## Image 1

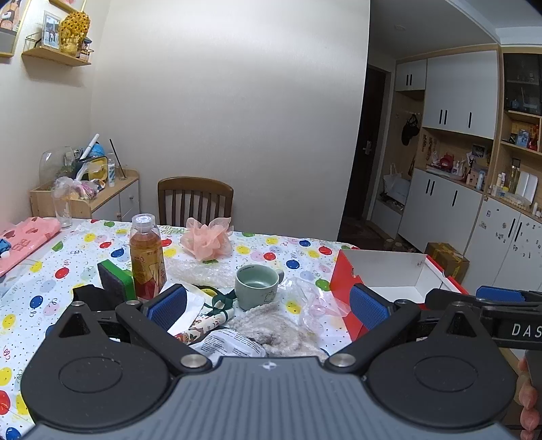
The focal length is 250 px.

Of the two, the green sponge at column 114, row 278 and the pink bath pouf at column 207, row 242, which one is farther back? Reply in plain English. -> The pink bath pouf is deeper.
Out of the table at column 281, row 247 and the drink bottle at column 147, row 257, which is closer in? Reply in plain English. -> The closer one is the drink bottle.
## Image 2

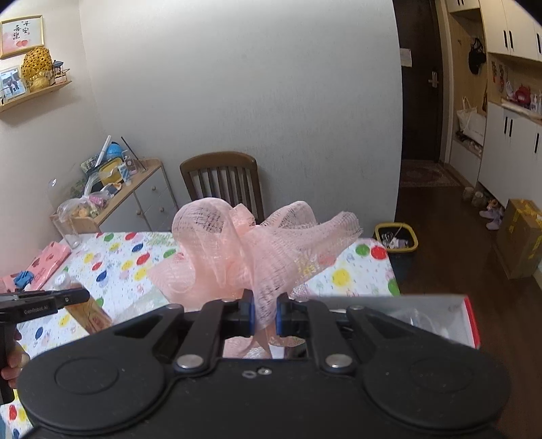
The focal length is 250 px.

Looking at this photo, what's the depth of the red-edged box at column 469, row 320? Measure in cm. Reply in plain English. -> Depth: 25.6 cm.
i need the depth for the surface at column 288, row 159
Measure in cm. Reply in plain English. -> Depth: 120.8 cm.
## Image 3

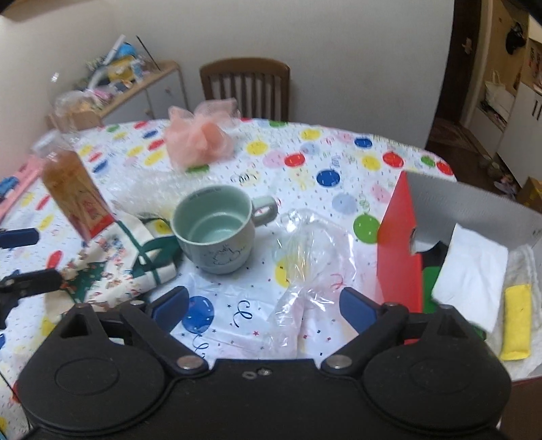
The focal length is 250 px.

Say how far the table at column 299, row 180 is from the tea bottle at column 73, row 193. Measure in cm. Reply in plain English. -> They're about 33.3 cm apart.
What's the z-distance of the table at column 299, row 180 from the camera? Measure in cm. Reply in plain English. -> Approximately 39.2 cm.
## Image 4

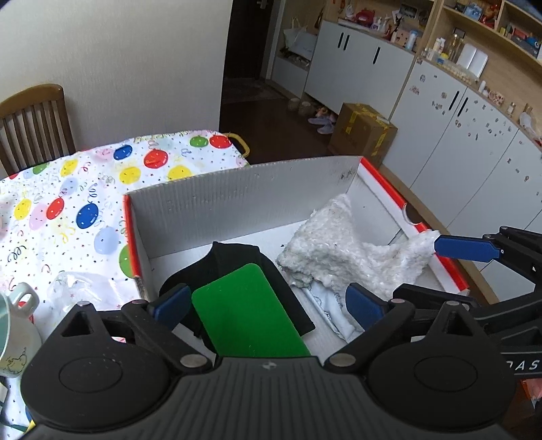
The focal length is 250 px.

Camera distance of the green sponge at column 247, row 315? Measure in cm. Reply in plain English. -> It's roughly 19.9 cm from the lens.
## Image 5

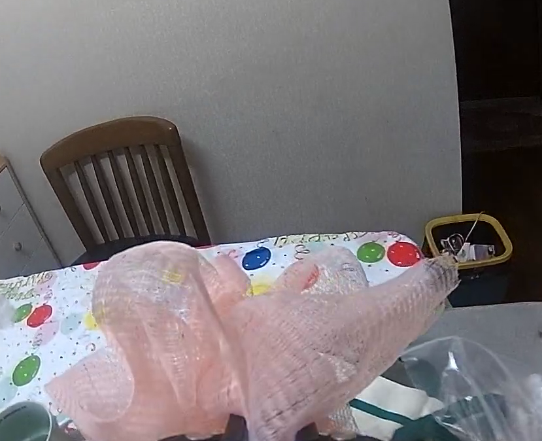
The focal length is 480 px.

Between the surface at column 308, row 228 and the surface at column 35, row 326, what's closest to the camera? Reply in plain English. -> Going with the surface at column 35, row 326.
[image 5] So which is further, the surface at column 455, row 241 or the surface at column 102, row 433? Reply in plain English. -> The surface at column 455, row 241 is further.
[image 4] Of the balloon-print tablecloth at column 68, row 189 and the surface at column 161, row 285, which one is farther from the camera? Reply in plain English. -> Looks like the balloon-print tablecloth at column 68, row 189.
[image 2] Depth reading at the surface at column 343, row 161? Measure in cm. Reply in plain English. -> Looks like 116.8 cm.
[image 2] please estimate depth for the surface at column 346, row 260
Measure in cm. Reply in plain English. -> 53.5 cm.
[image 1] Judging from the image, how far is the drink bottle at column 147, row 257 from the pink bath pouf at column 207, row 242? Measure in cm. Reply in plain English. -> 22.9 cm or so.
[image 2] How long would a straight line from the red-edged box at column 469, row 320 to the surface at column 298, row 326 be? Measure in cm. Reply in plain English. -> approx 33.4 cm
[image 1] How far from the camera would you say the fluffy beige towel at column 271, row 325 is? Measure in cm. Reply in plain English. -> Close to 43.2 cm.
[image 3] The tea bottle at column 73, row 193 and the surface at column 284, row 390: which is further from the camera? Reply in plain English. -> The tea bottle at column 73, row 193.
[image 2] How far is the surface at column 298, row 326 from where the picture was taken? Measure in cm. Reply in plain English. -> It's 9.4 cm away.
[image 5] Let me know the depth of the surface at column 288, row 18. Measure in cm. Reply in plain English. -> Looks like 111.7 cm.
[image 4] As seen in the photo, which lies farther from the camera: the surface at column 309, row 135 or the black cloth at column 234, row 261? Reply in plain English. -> That's the surface at column 309, row 135.
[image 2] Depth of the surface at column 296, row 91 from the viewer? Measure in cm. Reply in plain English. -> About 100.1 cm.
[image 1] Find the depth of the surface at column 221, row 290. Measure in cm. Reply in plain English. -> Looks like 52.8 cm.
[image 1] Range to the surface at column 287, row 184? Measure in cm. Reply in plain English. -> I'd estimate 148.0 cm.
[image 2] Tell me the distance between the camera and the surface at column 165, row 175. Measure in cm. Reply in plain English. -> That's 134.7 cm.
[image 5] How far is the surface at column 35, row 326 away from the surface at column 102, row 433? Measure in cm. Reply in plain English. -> Just about 55.9 cm.
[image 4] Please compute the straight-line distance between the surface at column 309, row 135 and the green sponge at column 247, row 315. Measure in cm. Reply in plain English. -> Roughly 201.2 cm in a straight line.
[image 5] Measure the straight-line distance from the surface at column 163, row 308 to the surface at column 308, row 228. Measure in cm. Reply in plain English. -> Roughly 129.6 cm in a straight line.
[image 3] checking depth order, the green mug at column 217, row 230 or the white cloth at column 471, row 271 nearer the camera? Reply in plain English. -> The white cloth is closer.
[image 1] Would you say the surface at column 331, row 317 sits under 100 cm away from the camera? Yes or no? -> Yes
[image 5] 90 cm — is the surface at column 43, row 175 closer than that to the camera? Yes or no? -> No
